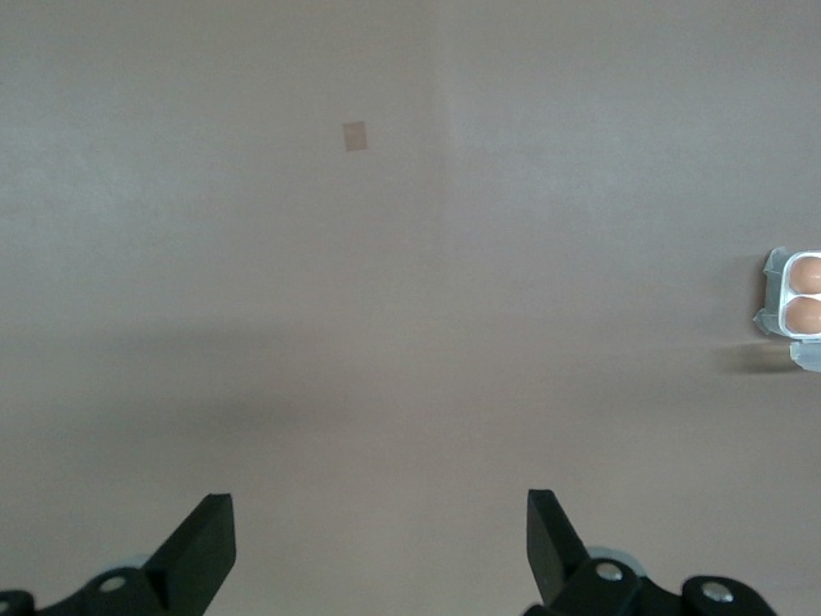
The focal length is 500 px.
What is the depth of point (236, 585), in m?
0.61
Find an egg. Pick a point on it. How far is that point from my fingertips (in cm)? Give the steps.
Where the fingertips would meet: at (383, 501), depth ≈ 16.4 cm
Egg: at (799, 311), depth ≈ 54.7 cm
Ahead = object depth - fingertip depth = 54.7 - 16.4 = 38.3 cm
Right of the fingertips ≈ 43.9 cm
Down from the fingertips ≈ -6.5 cm
Total distance = √(ahead² + right² + down²) = √(38.3² + 43.9² + (-6.5)²) = 58.6 cm
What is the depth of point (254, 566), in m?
0.61
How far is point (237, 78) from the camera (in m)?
0.52
